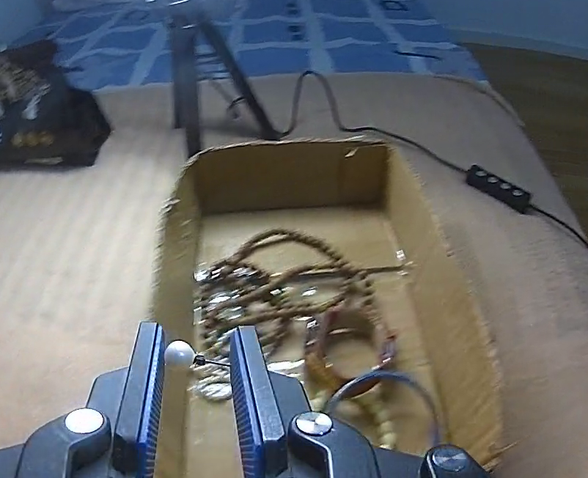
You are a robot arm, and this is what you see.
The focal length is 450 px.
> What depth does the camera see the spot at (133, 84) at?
60.7cm
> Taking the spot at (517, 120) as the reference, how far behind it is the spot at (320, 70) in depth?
9.8cm
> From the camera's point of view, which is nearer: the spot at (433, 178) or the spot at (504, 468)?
the spot at (504, 468)
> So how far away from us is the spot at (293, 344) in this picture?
28.6cm
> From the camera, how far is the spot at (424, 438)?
23.6cm
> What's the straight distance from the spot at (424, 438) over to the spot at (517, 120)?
44.4cm
